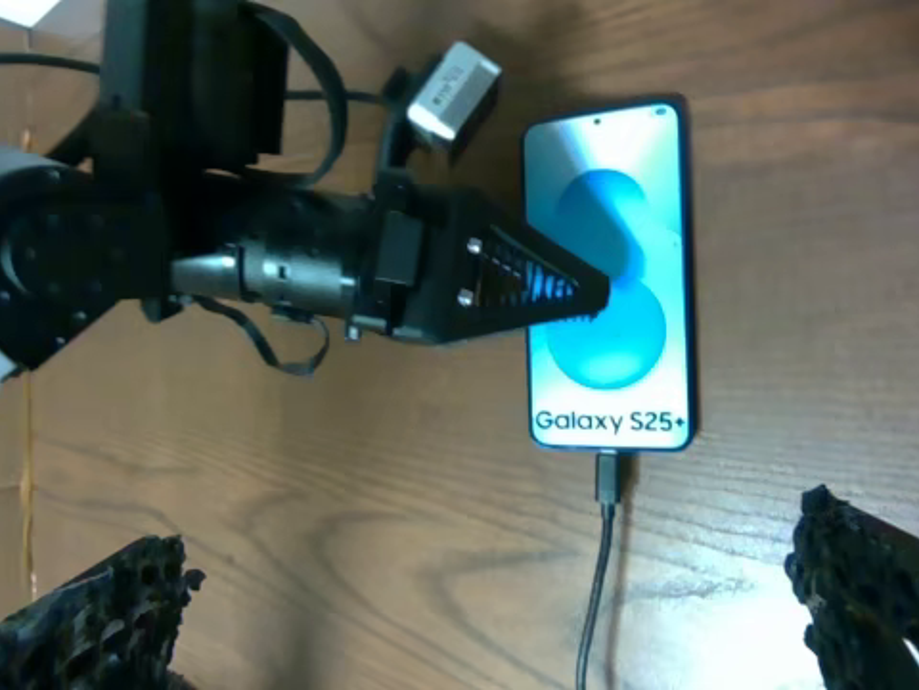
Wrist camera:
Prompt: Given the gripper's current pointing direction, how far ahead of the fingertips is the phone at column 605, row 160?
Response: 236 millimetres

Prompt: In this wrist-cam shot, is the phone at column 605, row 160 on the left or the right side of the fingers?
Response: right

